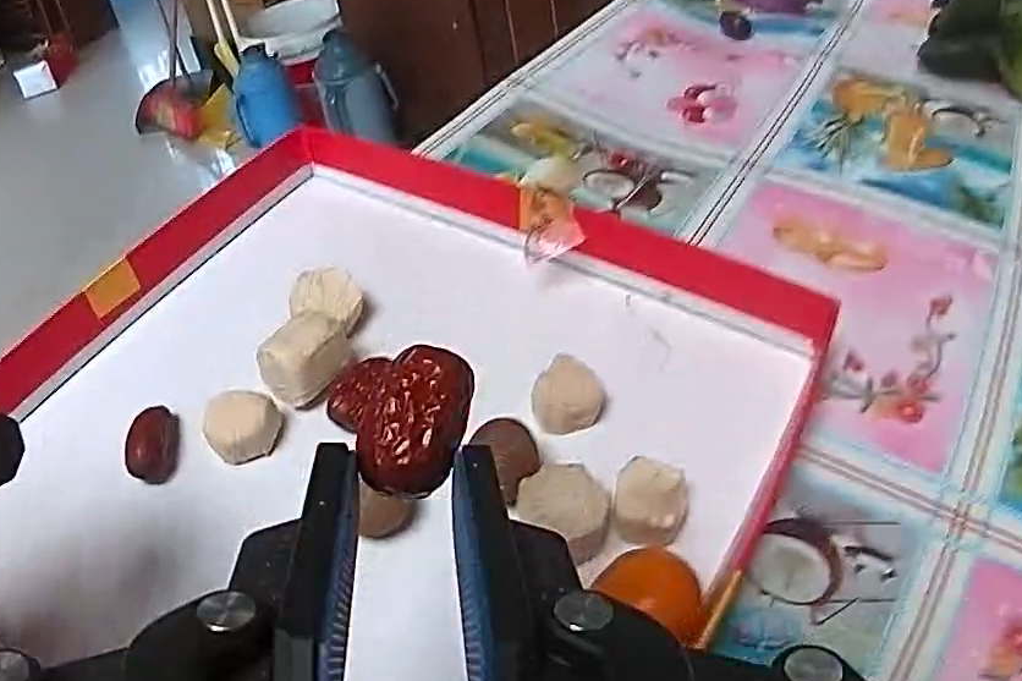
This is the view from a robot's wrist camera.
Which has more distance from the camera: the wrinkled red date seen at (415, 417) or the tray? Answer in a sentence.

Depth comparison of the tray and the wrinkled red date seen at (415, 417): the farther is the tray.

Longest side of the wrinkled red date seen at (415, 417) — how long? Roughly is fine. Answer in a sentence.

Judging from the image, the wrinkled red date seen at (415, 417) is about 3 cm long.

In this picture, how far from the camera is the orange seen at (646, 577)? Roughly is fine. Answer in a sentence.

The distance between the lens and the orange seen at (646, 577) is 17 cm.

